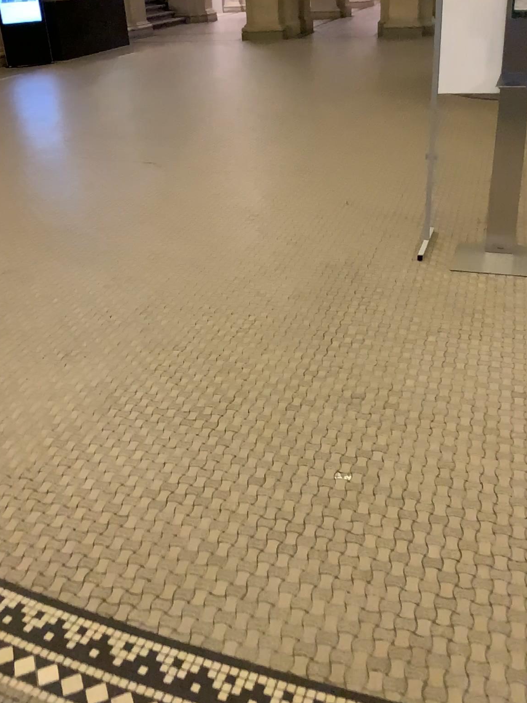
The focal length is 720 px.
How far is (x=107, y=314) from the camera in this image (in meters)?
3.14

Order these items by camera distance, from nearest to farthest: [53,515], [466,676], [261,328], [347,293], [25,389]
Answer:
[466,676]
[53,515]
[25,389]
[261,328]
[347,293]

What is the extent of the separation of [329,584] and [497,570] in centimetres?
40

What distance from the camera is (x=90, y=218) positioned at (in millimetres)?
4313

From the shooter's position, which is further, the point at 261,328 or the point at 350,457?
the point at 261,328

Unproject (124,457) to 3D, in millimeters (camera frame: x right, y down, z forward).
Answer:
(-420, 321, 2215)

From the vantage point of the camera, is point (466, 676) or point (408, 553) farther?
point (408, 553)

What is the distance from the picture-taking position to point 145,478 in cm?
212

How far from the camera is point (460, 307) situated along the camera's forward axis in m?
3.02

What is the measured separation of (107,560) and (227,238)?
2.34 m

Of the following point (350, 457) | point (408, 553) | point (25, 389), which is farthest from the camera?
point (25, 389)

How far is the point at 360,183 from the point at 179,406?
2589 mm

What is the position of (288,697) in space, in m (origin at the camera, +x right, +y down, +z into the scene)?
(0.05, 0.69, 1.47)

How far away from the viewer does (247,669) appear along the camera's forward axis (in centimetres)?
153

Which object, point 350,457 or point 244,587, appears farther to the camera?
point 350,457

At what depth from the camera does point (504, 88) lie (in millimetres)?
3129

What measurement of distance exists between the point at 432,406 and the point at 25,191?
3546 mm

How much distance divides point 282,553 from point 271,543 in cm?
4

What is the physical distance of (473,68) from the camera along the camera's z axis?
123 inches

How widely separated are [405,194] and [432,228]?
623 millimetres

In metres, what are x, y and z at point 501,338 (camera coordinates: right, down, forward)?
(0.91, -0.05, 2.75)

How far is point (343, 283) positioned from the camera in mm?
3297

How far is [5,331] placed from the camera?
120 inches
